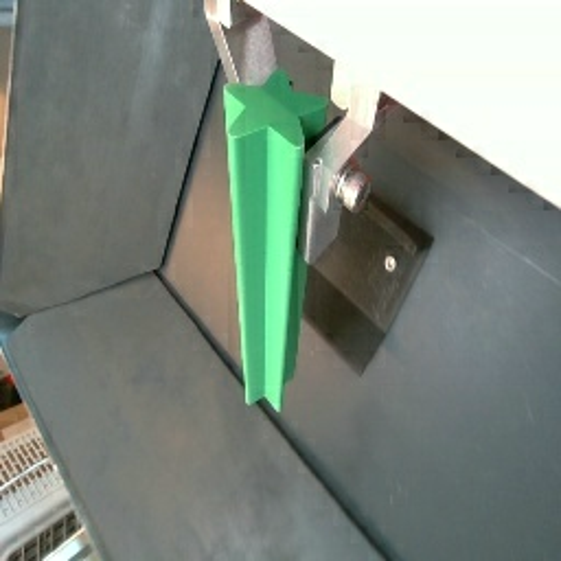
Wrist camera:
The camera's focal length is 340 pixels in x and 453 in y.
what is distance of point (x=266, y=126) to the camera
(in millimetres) I'd say 111 millimetres.
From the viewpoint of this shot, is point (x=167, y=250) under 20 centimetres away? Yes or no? No
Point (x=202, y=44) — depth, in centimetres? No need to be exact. Roughly 39 centimetres.
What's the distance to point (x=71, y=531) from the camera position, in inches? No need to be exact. I'd say 46 inches.
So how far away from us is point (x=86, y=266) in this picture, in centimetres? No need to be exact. Its depth is about 48 centimetres.
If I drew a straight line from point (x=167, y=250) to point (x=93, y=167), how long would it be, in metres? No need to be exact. Approximately 0.12 metres.
